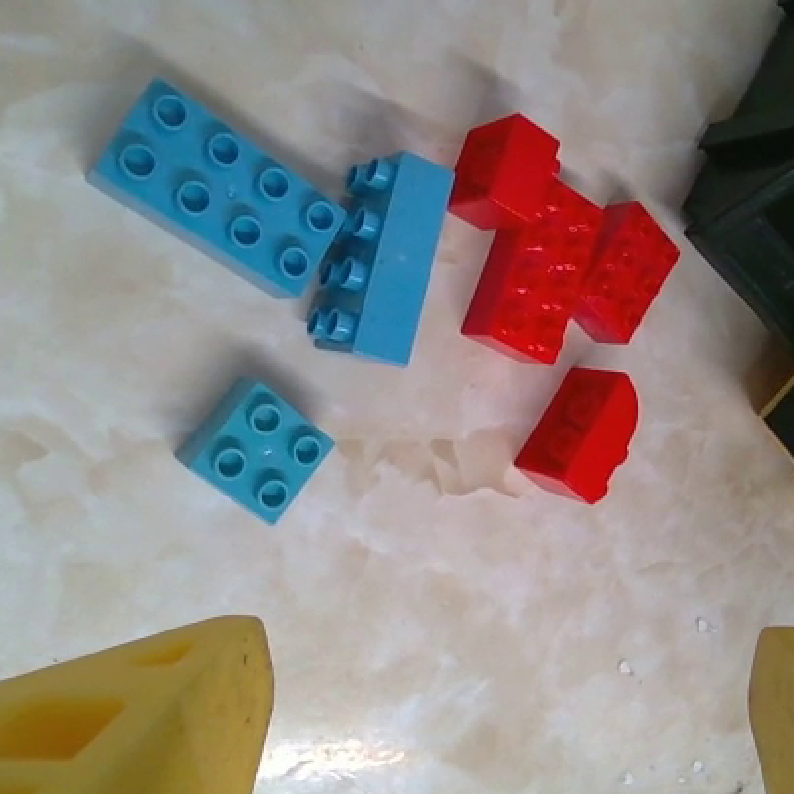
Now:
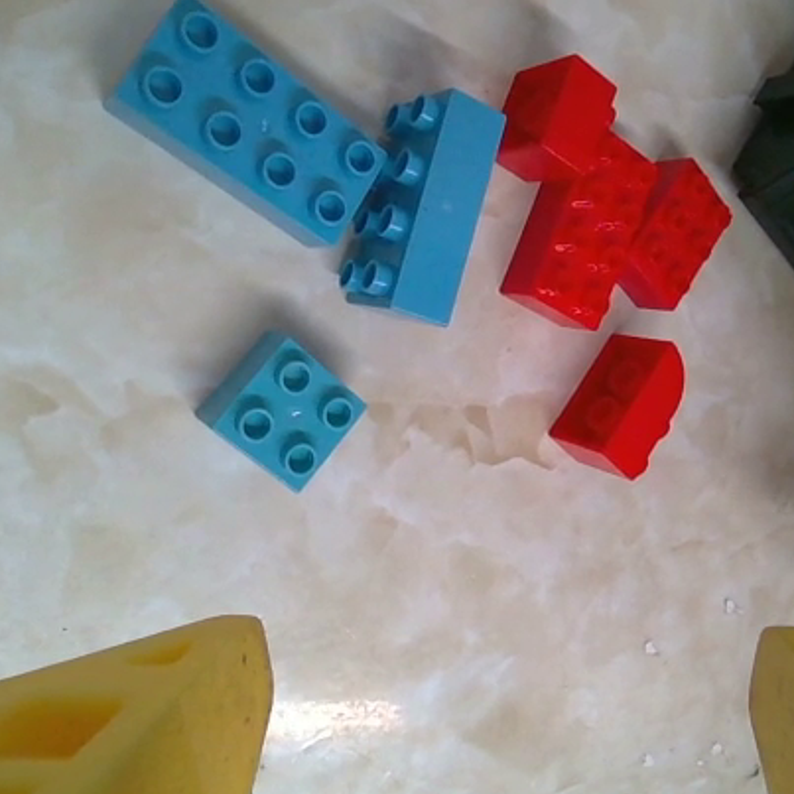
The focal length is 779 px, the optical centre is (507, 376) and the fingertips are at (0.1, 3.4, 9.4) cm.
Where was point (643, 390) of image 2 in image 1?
[599, 420]
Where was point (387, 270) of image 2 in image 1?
[348, 318]
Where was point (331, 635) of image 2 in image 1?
[310, 661]
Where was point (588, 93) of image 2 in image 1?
[531, 149]
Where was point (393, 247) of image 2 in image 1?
[353, 296]
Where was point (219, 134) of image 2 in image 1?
[190, 202]
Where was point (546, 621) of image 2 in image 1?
[519, 644]
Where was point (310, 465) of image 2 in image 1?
[282, 500]
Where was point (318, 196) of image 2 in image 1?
[282, 252]
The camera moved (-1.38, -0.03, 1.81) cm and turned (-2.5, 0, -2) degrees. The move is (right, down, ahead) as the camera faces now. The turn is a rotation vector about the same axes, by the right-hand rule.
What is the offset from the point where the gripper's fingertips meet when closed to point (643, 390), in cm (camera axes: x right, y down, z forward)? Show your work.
Same point in image 1: (599, 420)
Lens distortion: small
With the camera's turn undone = (599, 420) rotated by (2.5, 0, 2) degrees = (598, 389)
Parallax in x = 598 - 643 = -45 px
Pixels from centre = 598 - 507 = 91 px
Depth = (focal length * move right - pixels from centre * move ahead) / parallax = (779 * (-1.38) - 91 * 1.81) / (-45) = (-1075.02 - 164.71) / (-45) = -1239.73 / (-45) = 27.5 cm
Right of the camera = (x - centre x) * depth / focal length = (643 - 507) * 27.5 / 779 = 4.8 cm
Down from the camera = (y - centre y) * depth / focal length = (390 - 376) * 27.5 / 779 = 0.5 cm
Offset = (right, down, depth) - fingertips = (4.8, 0.5, 27.5) - (0.1, 3.4, 9.4) = (4.7, -2.9, 18.1) cm
If I closed now, would that point be between the fingertips? no
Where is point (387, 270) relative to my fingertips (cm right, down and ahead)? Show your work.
Same point in image 1: (348, 318)
Lens distortion: small
With the camera's turn undone = (348, 318) rotated by (2.5, 0, 2) degrees = (350, 278)
Parallax in x = 350 - 387 = -37 px
Pixels from centre = 350 - 507 = -157 px
Depth = (focal length * move right - pixels from centre * move ahead) / parallax = (779 * (-1.38) - (-157) * 1.81) / (-37) = (-1075.02 - (-284.17)) / (-37) = -790.85 / (-37) = 21.4 cm
Right of the camera = (x - centre x) * depth / focal length = (387 - 507) * 21.4 / 779 = -3.3 cm
Down from the camera = (y - centre y) * depth / focal length = (270 - 376) * 21.4 / 779 = -2.9 cm
Offset = (right, down, depth) - fingertips = (-3.3, -2.9, 21.4) - (0.1, 3.4, 9.4) = (-3.4, -6.3, 12.0) cm
If I closed now, would that point be between the fingertips? no
